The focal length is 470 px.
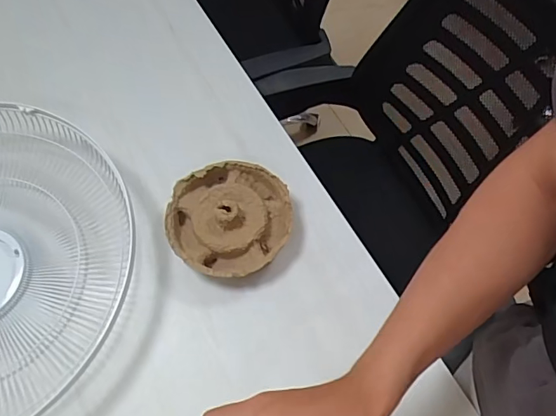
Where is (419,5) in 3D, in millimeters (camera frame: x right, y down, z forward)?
(203, -291, 671)

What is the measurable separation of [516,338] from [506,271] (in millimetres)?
108

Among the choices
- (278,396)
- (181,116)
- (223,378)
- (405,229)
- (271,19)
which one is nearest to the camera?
(278,396)

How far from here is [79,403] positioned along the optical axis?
1.795ft

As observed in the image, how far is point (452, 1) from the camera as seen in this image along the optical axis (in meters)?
0.648

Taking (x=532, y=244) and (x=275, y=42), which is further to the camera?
(x=275, y=42)

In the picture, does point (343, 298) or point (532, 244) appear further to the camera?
point (343, 298)

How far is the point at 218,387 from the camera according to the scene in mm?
552

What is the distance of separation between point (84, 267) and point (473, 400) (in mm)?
510

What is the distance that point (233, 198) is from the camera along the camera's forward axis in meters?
0.620

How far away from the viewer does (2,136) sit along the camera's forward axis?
0.654 metres

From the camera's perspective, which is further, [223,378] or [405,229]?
[405,229]

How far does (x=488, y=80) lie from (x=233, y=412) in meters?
0.580

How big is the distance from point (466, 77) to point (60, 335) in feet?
2.200

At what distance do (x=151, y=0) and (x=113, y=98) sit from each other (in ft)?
0.611

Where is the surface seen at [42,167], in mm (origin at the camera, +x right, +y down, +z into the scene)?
(-338, -58, 670)

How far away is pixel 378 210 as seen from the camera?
88.5 cm

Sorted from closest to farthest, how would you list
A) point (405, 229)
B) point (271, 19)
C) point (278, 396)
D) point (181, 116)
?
point (278, 396) → point (181, 116) → point (405, 229) → point (271, 19)

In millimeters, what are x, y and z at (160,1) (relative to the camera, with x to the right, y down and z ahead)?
(-195, -342, 775)

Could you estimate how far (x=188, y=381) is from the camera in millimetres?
552

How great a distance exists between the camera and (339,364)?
56.7 centimetres

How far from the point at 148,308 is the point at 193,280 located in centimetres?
6.7

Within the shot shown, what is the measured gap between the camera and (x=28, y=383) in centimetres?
55.6
